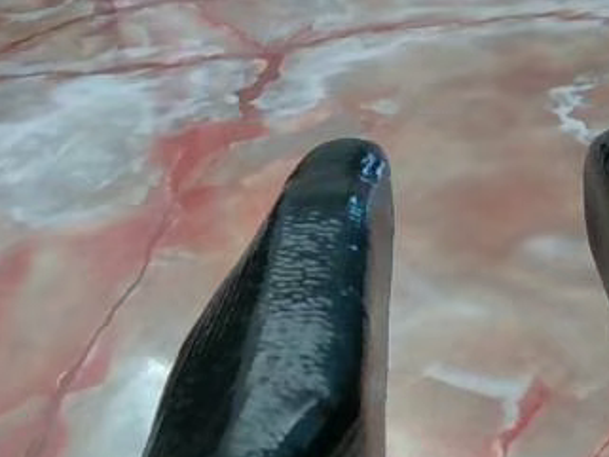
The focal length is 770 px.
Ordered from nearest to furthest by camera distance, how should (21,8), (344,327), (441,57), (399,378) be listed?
1. (344,327)
2. (399,378)
3. (441,57)
4. (21,8)

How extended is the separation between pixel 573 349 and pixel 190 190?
0.187 meters

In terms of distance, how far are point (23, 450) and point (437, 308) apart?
0.130 m

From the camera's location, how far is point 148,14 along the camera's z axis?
58.9 centimetres

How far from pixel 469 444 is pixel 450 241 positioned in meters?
0.097

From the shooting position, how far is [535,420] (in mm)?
207

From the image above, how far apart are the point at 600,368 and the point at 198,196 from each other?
190 mm

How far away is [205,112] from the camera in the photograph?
0.417 metres

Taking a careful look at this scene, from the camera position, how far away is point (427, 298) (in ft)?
0.846

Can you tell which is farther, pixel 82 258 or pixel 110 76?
pixel 110 76

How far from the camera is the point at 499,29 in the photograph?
473mm

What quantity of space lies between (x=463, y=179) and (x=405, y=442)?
0.145m

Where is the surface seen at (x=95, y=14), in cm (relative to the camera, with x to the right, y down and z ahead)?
(-15.5, -16.2, 60.6)

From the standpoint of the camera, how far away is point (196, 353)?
6.5cm

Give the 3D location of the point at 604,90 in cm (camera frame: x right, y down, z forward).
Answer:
(15.4, -7.2, 37.9)

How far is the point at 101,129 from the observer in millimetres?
418

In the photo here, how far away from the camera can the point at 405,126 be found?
0.373 meters

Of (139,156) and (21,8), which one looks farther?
(21,8)

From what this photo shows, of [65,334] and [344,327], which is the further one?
[65,334]

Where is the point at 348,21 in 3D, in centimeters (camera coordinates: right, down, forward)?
(2.9, -13.9, 51.7)

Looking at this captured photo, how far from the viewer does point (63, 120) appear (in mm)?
435

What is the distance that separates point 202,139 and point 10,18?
1.033 ft

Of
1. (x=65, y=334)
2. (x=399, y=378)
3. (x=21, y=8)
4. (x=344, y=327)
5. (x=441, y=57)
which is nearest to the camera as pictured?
(x=344, y=327)
